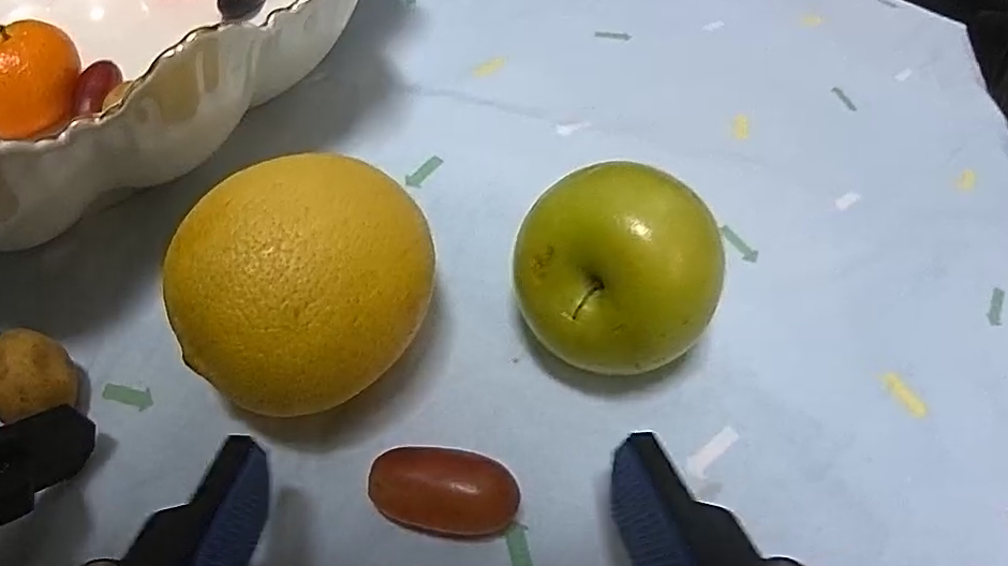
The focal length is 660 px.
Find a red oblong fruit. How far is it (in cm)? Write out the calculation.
Pixel: (445, 490)
Edge pixels: (367, 481), (520, 503)
Apparent size = √((520 − 367)² + (503 − 481)²) = 155 px
Real size ≈ 3.1 cm
Distance from the camera = focal length × real size / apparent size = 660 × 3.1 / 155 = 13.2 cm
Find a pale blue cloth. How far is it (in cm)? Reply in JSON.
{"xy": [804, 91], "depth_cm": 23.0}
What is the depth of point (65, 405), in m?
0.130
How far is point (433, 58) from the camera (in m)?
0.242
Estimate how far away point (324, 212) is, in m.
0.124
